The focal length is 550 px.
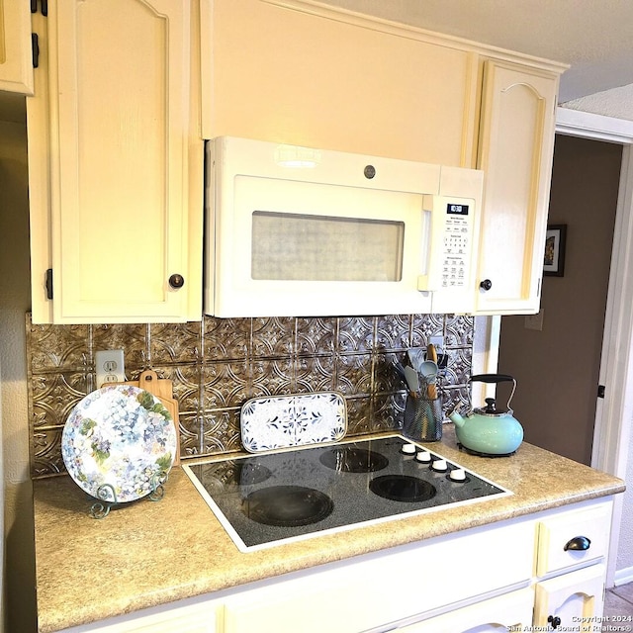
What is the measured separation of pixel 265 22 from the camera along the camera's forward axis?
1.32 metres

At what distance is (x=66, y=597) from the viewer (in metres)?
0.98

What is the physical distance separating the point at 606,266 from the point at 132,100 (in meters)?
2.46

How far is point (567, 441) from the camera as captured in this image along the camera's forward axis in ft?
9.93

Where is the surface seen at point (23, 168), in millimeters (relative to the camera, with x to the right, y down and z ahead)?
(-773, -390, 1455)

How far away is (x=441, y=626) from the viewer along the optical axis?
1.35m

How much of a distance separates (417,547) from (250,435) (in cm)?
62

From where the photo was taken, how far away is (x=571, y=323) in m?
3.03

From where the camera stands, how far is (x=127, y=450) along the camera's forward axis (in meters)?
1.37

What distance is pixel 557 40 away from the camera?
1537mm

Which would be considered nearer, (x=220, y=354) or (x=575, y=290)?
(x=220, y=354)

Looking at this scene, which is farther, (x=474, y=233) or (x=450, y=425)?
(x=450, y=425)

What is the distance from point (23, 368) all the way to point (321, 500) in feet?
2.88

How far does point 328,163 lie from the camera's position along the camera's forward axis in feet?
4.40

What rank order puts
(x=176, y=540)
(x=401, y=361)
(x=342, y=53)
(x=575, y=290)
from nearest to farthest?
(x=176, y=540) → (x=342, y=53) → (x=401, y=361) → (x=575, y=290)

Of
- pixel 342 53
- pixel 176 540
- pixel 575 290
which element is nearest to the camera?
pixel 176 540

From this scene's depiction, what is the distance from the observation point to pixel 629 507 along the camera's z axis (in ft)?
8.54

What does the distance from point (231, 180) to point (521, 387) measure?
2716mm

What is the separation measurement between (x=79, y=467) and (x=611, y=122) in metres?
2.36

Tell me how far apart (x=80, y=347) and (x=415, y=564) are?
3.33 feet

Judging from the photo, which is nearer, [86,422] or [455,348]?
[86,422]

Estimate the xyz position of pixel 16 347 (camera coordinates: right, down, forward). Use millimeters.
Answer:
(-806, 84, 1481)

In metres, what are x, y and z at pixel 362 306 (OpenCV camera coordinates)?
(0.12, -0.03, 1.44)
